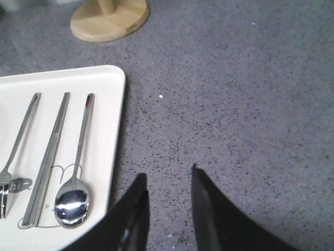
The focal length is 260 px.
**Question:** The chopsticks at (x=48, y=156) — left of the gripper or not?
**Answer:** yep

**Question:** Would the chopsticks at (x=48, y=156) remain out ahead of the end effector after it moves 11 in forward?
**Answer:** nope

